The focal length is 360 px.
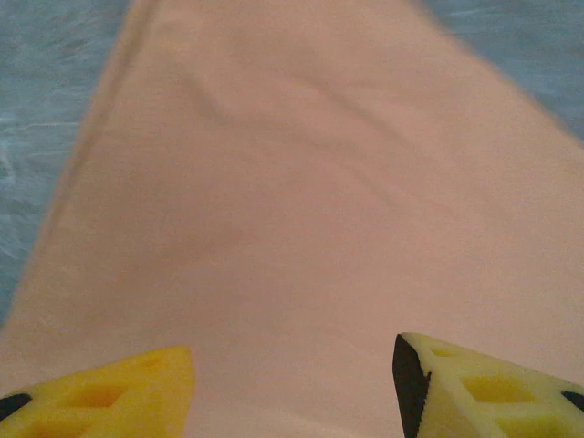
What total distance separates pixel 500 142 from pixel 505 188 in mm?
29

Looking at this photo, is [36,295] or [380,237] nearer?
[36,295]

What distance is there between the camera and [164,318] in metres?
0.147

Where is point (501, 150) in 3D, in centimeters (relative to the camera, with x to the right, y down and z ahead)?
(13.1, -4.3, 21.7)

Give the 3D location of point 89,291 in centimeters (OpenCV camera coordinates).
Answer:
(-7.5, 2.7, 13.5)

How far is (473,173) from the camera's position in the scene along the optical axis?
0.209 meters

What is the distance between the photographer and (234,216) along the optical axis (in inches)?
6.08

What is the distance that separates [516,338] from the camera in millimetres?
240

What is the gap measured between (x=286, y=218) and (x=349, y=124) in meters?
0.055

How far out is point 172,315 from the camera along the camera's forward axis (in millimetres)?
148

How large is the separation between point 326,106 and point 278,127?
2.6 cm

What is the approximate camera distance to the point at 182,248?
0.147m

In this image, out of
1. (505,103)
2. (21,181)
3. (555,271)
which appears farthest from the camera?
(555,271)

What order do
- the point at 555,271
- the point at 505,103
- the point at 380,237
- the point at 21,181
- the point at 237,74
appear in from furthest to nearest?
the point at 555,271, the point at 505,103, the point at 380,237, the point at 237,74, the point at 21,181

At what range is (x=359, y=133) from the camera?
0.176 metres

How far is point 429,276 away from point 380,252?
1.53 inches

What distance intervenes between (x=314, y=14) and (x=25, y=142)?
5.04 inches

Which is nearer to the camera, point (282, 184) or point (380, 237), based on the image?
point (282, 184)

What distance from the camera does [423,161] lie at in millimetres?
194

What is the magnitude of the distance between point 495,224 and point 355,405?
0.452ft

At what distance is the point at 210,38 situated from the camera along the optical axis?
14.4cm

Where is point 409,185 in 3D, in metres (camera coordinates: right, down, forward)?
(0.065, -0.018, 0.191)

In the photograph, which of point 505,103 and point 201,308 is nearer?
point 201,308
